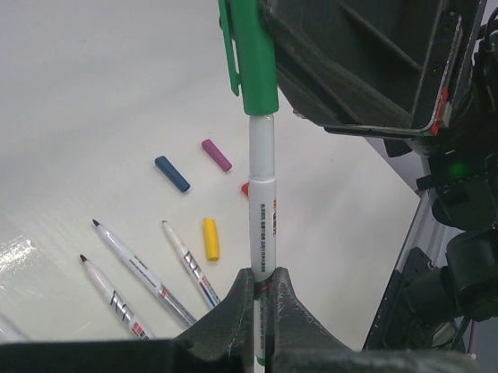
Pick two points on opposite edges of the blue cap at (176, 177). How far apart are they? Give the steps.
True size ≈ 4.4 cm
Endpoints: (157, 157), (188, 190)
Apparent size = √((188 - 157)² + (190 - 157)²) = 45 px
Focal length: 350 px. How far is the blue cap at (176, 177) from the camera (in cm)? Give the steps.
Distance = focal length · true size / apparent size = 350 · 4.4 / 45 = 34.2 cm
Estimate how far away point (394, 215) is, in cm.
57.1
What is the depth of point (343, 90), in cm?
12.2
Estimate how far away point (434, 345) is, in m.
0.454
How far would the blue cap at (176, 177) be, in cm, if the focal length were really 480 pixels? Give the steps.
Distance = focal length · true size / apparent size = 480 · 4.4 / 45 = 46.9 cm
